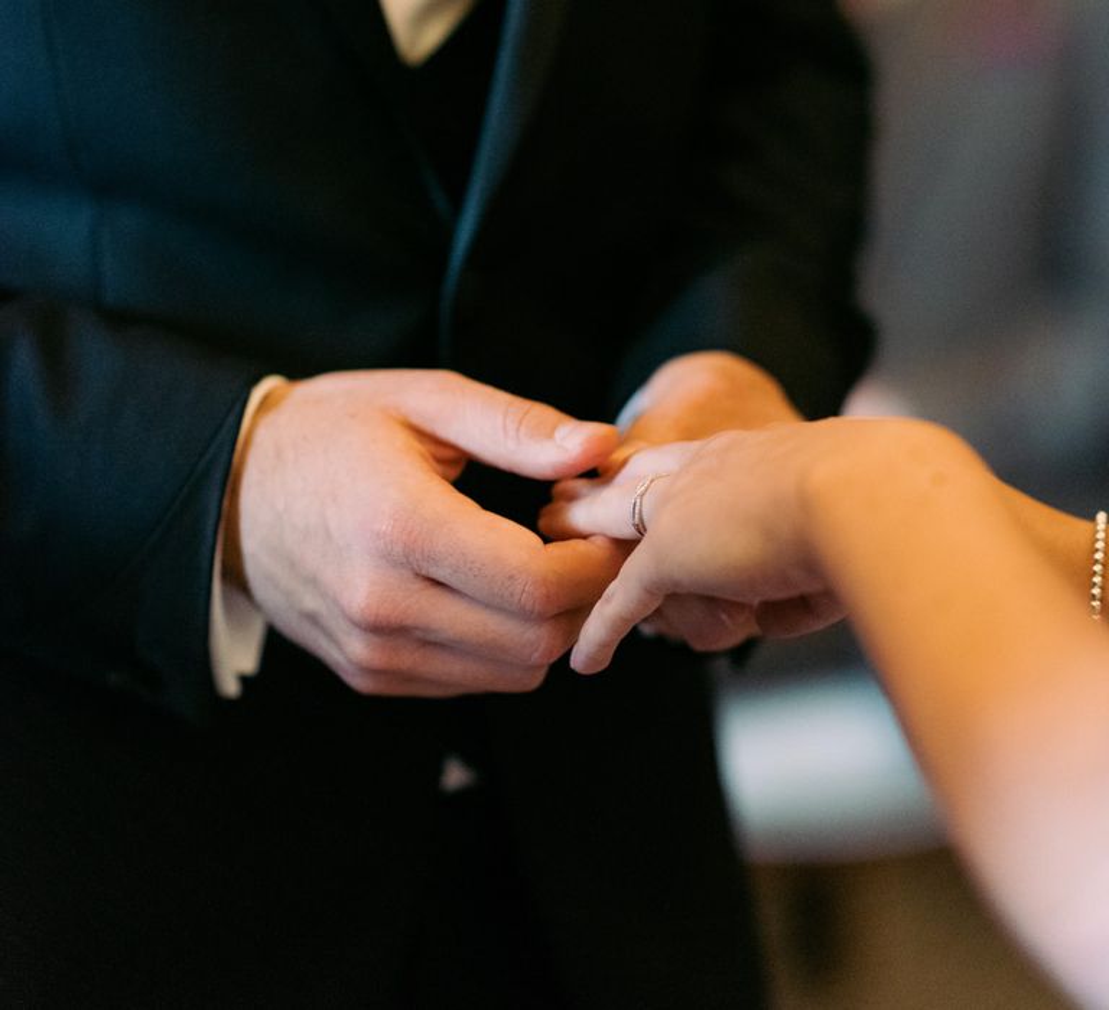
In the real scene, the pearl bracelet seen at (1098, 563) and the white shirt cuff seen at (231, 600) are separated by 0.296 metres, point to point.
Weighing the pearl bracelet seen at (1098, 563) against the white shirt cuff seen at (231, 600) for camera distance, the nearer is the pearl bracelet.
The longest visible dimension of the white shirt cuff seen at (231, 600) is 0.111 metres.
